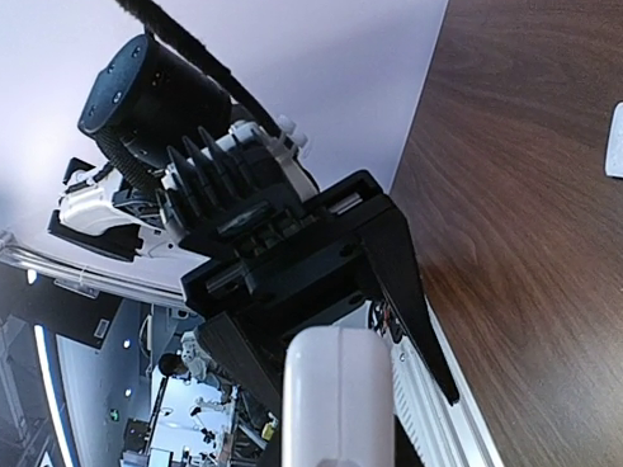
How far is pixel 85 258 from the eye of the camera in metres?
0.80

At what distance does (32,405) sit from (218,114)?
516.4 cm

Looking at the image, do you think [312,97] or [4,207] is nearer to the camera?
[312,97]

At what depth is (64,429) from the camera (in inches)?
153.27

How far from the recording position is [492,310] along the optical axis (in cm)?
34.6

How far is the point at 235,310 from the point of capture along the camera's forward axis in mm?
184

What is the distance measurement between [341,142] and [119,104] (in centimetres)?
55.4

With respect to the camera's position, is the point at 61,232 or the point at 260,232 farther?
the point at 61,232

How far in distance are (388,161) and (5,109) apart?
0.72 m

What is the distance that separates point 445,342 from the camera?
41.7cm

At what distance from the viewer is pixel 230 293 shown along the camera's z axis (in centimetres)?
18.7

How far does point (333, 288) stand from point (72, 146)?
2.248ft

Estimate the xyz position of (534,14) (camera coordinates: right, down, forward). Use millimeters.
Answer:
(212, -206, 333)

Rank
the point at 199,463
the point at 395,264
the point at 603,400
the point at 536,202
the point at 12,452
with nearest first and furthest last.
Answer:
the point at 395,264
the point at 603,400
the point at 536,202
the point at 199,463
the point at 12,452

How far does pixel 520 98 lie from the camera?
1.146 feet

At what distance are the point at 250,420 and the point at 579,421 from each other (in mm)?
3670

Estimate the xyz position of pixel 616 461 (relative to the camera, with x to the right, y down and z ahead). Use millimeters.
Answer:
(169, 133, 177)

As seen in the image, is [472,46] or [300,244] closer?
[300,244]

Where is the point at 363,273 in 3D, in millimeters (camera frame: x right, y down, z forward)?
(25, 19, 208)

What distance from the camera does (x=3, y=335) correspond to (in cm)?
341.4

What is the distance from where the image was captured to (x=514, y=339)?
0.31m

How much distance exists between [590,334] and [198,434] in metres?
3.79

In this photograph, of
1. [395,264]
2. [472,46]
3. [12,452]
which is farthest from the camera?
[12,452]
